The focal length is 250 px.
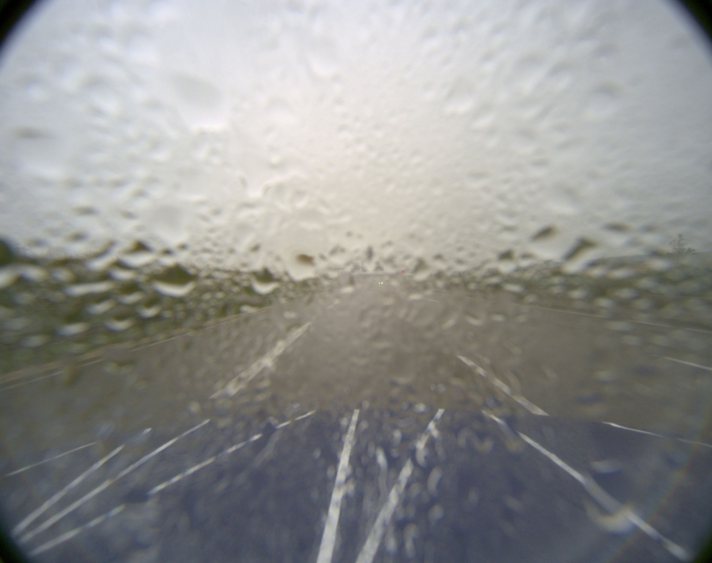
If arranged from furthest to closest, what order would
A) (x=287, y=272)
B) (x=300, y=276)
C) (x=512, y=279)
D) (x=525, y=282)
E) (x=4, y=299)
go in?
(x=300, y=276) > (x=287, y=272) > (x=512, y=279) > (x=525, y=282) > (x=4, y=299)

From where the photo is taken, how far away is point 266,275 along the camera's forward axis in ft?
119

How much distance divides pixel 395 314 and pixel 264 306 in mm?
11355

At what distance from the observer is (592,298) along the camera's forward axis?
11209 mm

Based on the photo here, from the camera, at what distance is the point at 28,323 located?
8349 mm

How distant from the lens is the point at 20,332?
8.04m

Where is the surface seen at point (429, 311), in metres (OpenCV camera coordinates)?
(3.67, 1.40, 12.69)

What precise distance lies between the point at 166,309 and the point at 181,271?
22.8 ft

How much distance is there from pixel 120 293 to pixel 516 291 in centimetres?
2268

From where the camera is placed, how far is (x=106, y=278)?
499 inches

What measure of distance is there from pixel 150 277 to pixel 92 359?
38.8 feet

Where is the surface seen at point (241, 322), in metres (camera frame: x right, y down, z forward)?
(-5.10, 1.70, 11.04)

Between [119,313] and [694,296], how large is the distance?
21.7 metres

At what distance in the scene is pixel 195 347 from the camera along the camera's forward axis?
696 centimetres

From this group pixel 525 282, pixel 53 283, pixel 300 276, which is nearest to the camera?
pixel 53 283

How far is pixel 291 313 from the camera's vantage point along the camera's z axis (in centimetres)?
1411

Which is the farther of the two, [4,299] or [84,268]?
[84,268]

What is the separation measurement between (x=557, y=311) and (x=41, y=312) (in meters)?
20.9

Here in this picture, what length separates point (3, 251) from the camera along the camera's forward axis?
409 inches

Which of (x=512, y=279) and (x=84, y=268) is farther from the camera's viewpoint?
(x=512, y=279)

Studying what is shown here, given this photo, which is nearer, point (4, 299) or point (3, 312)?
point (3, 312)

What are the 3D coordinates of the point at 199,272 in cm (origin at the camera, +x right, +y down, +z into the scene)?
(-1325, -95, 2096)

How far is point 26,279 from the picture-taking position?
955cm
